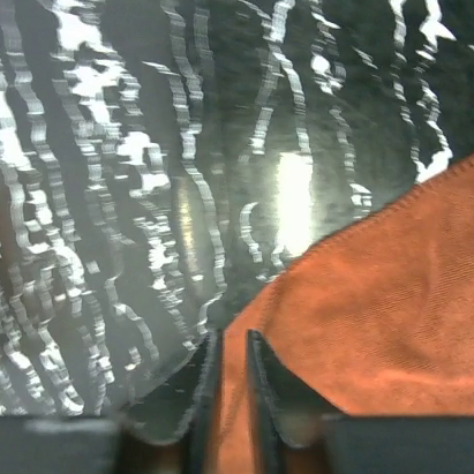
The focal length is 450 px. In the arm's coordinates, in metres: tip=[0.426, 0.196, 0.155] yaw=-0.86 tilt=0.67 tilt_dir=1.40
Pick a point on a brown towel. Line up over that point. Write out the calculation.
Brown towel: pixel (453, 302)
Where the gripper would land: (344, 236)
Offset right in the image ≈ 0.064 m
Offset up in the image ≈ -0.027 m
Image right, in the arm's axes = (cos(yaw), sin(yaw)) = (cos(-0.86), sin(-0.86)) = (0.652, -0.758)
Image up, in the arm's axes = (-sin(yaw), cos(yaw)) = (0.758, 0.652)
Move = offset right × image right + offset up × image up = 0.064 × (0.652, -0.758) + (-0.027) × (0.758, 0.652) = (0.021, -0.066) m
New position = tip + move = (0.426, 0.196) + (0.021, -0.066) = (0.447, 0.130) m
Length of the move = √(0.021² + (-0.066)²) = 0.069 m
Lined up to begin with (within 0.02 m)? 0.069 ≥ 0.02, so no
